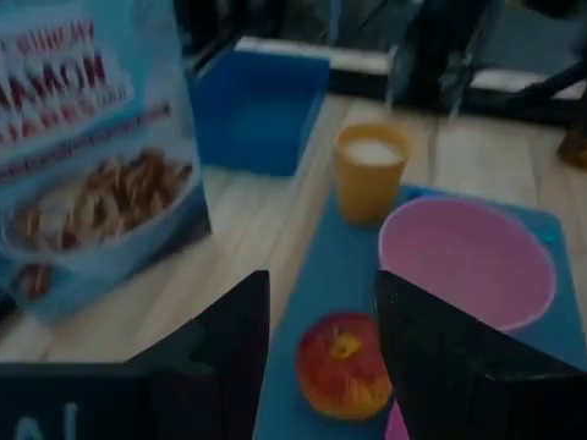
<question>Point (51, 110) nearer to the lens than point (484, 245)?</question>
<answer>Yep.</answer>
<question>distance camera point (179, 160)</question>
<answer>Roughly 379 millimeters.</answer>
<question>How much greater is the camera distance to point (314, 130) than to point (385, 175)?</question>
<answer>Roughly 226 millimeters.</answer>
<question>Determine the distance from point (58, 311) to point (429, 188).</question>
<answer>Roughly 453 millimeters.</answer>
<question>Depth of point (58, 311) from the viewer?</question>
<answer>Roughly 377 millimeters.</answer>
